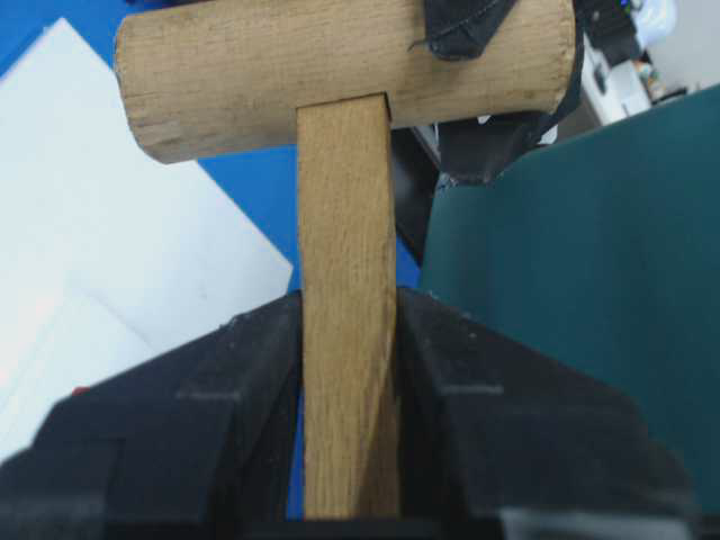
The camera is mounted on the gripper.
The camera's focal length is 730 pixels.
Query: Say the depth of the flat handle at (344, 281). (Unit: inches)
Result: 5.7in.
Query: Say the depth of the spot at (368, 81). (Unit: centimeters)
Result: 15.9cm.
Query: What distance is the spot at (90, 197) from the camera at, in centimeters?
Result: 40.3cm.
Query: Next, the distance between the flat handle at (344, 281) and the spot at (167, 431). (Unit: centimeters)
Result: 7.3cm.
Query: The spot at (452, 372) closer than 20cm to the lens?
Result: Yes.
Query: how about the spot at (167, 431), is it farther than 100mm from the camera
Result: No.
